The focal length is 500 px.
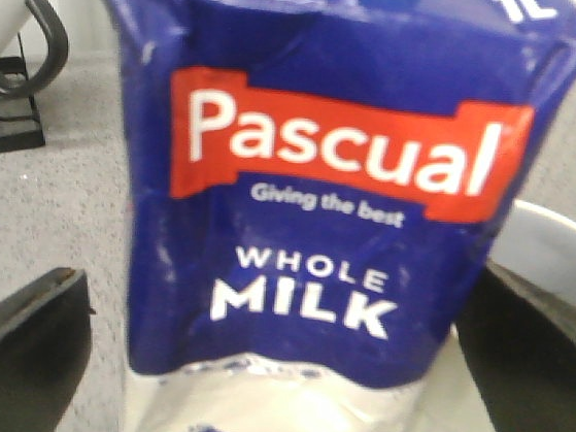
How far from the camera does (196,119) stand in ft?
0.24

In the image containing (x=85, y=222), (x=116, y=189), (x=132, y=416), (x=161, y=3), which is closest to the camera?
(x=161, y=3)

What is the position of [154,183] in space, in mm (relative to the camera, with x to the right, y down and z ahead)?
(-21, -5, 78)

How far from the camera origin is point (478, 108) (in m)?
0.07

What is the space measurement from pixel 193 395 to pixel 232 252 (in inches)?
1.64

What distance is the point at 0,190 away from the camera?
312mm

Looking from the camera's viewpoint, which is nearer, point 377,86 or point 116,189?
point 377,86

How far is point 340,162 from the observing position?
7.8 centimetres

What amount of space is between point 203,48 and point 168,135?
0.047 ft

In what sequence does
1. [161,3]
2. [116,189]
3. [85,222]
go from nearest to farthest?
[161,3]
[85,222]
[116,189]

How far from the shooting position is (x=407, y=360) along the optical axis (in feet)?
0.35

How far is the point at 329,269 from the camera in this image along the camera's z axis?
0.09m

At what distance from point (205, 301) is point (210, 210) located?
0.81 inches

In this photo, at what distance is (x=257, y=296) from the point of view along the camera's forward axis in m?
0.10

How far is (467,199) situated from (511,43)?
25 millimetres

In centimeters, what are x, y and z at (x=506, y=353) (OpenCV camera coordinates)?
(3.6, 2.3, 8.8)

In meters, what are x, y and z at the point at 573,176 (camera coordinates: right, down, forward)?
(0.224, -0.031, 0.406)

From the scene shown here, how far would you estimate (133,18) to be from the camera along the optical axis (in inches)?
2.51

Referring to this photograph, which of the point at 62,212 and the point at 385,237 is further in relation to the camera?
the point at 62,212

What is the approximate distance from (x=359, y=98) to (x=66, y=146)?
1.087 ft

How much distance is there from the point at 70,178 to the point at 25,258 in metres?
0.07

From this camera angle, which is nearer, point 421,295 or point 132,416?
point 421,295

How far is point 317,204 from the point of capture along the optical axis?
0.275ft
